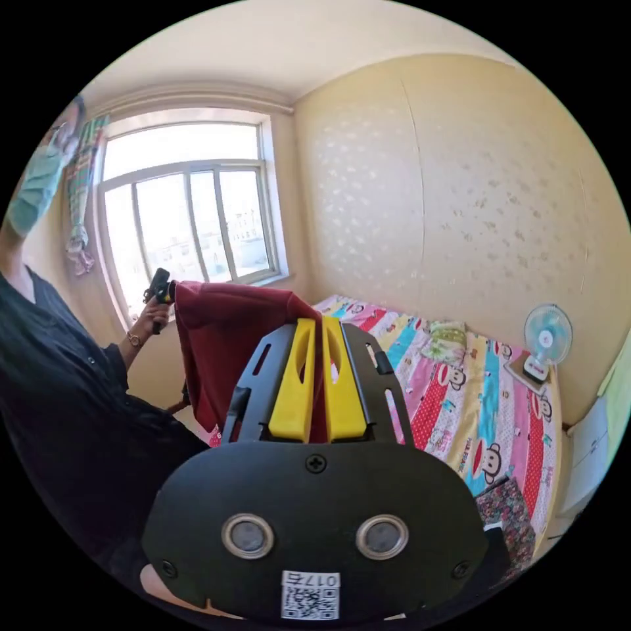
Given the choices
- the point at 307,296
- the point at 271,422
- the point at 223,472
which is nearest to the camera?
the point at 223,472

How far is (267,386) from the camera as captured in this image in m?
0.07

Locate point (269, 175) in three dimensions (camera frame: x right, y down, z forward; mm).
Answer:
(-455, -1486, 1463)

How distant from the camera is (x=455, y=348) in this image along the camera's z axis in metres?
0.90

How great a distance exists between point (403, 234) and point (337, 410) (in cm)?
142.7

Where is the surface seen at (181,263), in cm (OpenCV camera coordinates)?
(-119.9, -52.9, 133.7)

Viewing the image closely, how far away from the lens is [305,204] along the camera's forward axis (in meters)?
1.68

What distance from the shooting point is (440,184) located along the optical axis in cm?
78.9

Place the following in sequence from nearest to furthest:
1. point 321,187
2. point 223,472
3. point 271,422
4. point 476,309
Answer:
point 223,472
point 271,422
point 476,309
point 321,187

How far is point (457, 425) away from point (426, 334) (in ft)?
2.32

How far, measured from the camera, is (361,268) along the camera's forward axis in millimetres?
1572

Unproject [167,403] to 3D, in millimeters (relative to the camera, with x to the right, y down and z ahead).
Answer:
(-1472, 807, 1380)

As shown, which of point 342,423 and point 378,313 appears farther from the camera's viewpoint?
point 378,313

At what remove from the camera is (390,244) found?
1.26m

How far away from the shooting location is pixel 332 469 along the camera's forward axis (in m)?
0.04

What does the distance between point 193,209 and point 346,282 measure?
1625 millimetres

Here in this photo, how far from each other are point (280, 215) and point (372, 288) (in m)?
1.14

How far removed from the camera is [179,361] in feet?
4.49

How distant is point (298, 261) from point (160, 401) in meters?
2.05

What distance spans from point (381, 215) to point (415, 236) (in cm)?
30.6

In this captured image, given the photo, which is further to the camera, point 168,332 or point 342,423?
point 168,332

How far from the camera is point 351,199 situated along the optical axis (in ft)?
4.28

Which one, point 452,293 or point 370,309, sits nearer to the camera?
point 452,293
